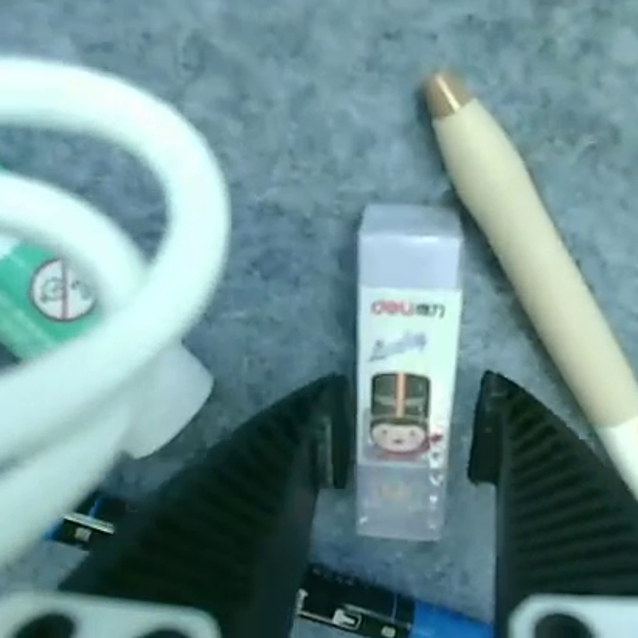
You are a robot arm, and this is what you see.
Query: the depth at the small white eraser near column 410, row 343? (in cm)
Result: 10.9 centimetres
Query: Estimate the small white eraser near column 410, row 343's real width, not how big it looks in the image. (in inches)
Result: 0.6 inches
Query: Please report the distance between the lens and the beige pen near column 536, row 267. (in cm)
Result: 11.2 centimetres
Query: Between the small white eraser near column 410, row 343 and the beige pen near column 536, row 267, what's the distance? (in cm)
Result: 2.4 centimetres
